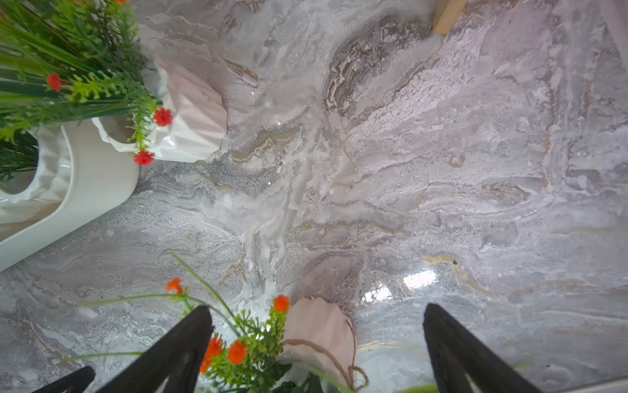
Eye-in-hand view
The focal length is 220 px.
Along the approach vector, what's the offset from the TCP to the pot at (x=319, y=333)? Round it. Spell it out.
five centimetres

I want to point straight at the pot at (x=319, y=333). In my camera view, up or down?
down

